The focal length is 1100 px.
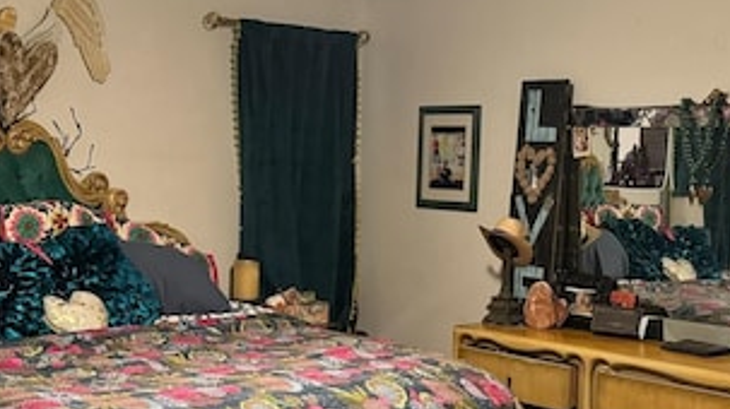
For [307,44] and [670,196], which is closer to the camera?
[670,196]

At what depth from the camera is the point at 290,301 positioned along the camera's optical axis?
529 centimetres

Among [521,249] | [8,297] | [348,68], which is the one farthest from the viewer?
[348,68]

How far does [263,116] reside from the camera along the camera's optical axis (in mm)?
5370

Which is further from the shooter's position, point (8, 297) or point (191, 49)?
point (191, 49)

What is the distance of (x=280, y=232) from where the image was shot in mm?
5455

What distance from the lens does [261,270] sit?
17.6 ft

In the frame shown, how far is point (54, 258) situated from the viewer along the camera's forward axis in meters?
4.04

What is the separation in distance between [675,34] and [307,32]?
6.15 ft

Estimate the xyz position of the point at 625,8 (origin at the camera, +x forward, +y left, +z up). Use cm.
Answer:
(464, -109, 83)

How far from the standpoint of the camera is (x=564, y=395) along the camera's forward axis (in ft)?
13.9

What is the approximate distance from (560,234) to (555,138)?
428mm

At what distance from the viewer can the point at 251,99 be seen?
532cm

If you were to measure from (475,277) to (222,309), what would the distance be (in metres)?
1.41

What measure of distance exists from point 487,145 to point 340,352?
6.04 feet

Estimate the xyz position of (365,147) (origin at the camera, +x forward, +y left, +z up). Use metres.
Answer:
(5.86, 0.00, 0.30)

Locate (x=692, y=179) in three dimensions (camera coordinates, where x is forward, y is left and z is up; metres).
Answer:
(4.35, -1.30, 0.10)

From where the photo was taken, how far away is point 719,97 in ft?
14.0

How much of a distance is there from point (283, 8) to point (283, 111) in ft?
1.74

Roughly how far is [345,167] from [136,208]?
1.21 meters

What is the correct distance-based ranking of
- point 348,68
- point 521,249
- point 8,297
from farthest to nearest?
1. point 348,68
2. point 521,249
3. point 8,297

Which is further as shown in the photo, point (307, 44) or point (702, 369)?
point (307, 44)

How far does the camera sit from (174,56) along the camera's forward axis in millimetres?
5093
